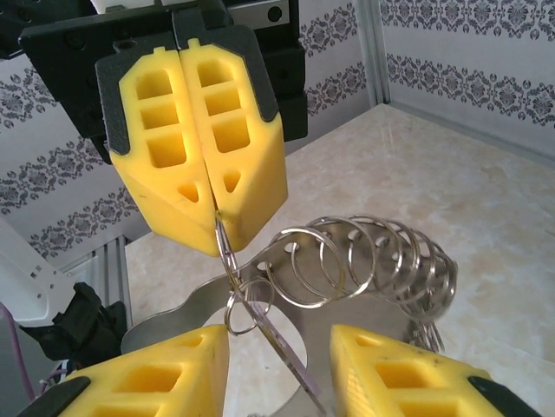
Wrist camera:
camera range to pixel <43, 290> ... 16.3 inches
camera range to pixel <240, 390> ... 17.0 inches
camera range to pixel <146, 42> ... 4.5 inches
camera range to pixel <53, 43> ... 4.6 inches
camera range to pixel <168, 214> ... 3.8 inches
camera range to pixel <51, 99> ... 24.0 inches
